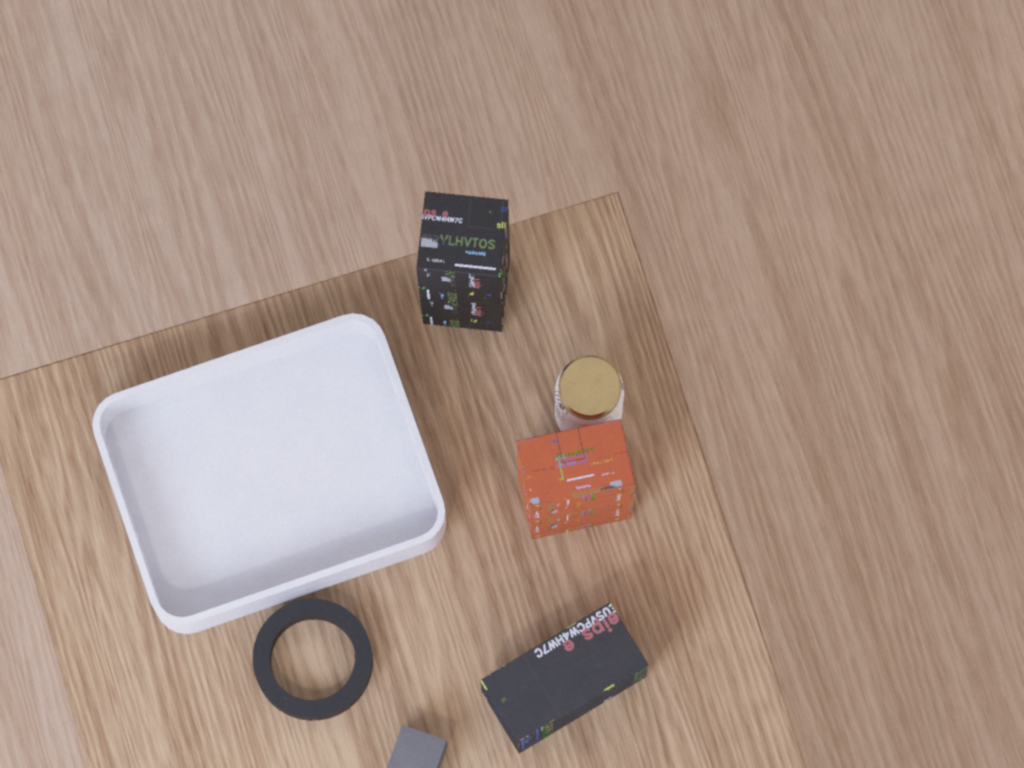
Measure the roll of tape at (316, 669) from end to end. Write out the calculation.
True size: about 10.9 cm
Opposite edges: (291, 602), (334, 716)
Size in pixels = sqrt((334 - 291)^2 + (716 - 602)^2) = 122 px
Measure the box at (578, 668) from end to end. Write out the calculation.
True size: about 13.8 cm
Opposite edges: (497, 718), (631, 637)
Size in pixels = sqrt((631 - 497)^2 + (718 - 637)^2) = 157 px
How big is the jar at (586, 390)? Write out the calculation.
True size: about 6.0 cm
Opposite edges: (555, 397), (622, 383)
Size in pixels = sqrt((622 - 555)^2 + (397 - 383)^2) = 68 px
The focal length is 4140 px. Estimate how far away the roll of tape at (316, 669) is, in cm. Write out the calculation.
Distance from the camera = focal length * true size / size in pixels = 4140 * 10.9 / 122 = 369.9 cm
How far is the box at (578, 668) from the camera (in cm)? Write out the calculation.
Distance from the camera = focal length * true size / size in pixels = 4140 * 13.8 / 157 = 363.9 cm
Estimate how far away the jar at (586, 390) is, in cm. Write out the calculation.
Distance from the camera = focal length * true size / size in pixels = 4140 * 6.0 / 68 = 365.3 cm
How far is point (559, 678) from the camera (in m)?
3.63
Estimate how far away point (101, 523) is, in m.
3.74
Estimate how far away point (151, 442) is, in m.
3.75
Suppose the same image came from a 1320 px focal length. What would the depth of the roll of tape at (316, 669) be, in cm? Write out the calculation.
Distance from the camera = focal length * true size / size in pixels = 1320 * 10.9 / 122 = 117.9 cm
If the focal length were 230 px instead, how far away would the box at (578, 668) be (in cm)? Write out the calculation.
Distance from the camera = focal length * true size / size in pixels = 230 * 13.8 / 157 = 20.2 cm
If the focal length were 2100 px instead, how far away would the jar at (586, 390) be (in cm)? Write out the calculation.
Distance from the camera = focal length * true size / size in pixels = 2100 * 6.0 / 68 = 185.3 cm
